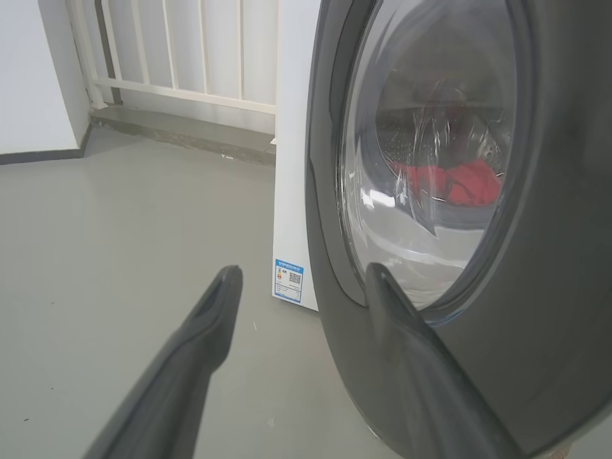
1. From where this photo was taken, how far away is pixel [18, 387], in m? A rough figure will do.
0.5 m
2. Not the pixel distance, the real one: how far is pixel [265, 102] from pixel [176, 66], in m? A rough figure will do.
0.4 m
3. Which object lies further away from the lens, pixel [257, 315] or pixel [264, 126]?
pixel [264, 126]
